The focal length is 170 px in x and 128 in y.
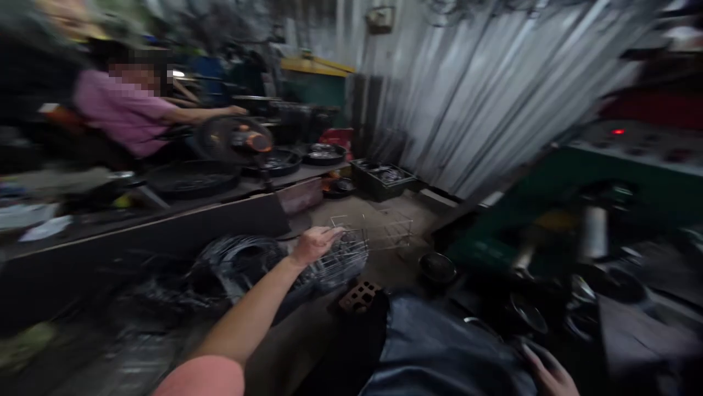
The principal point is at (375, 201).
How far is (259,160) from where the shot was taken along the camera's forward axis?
834mm

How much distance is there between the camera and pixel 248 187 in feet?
3.17

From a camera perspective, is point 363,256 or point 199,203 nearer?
point 363,256

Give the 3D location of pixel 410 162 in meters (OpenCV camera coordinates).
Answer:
(0.324, -0.481, 1.627)

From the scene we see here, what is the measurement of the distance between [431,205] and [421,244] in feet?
1.84

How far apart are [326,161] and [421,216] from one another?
99.2 centimetres

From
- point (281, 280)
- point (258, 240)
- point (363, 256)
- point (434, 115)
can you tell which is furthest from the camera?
point (434, 115)

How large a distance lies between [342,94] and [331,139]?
17.66 inches

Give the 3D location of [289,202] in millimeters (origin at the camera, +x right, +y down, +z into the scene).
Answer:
(-561, 9, 1128)

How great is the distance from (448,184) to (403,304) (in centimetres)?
133.3

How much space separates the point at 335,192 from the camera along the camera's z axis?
58.24 inches

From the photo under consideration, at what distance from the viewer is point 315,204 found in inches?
56.00

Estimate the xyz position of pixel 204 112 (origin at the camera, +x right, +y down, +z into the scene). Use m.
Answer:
(-0.921, -0.632, 0.937)

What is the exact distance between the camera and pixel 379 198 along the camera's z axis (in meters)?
1.65

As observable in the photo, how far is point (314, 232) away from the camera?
1.152ft

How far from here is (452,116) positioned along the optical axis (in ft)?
3.85

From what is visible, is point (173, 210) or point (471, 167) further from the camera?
point (471, 167)

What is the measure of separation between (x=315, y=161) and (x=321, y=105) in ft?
1.72

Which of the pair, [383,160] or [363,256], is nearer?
[363,256]

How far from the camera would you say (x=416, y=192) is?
5.458 feet

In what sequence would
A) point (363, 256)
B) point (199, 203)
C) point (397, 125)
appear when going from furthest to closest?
1. point (397, 125)
2. point (199, 203)
3. point (363, 256)

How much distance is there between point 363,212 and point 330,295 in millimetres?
781

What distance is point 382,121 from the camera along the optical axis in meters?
1.57
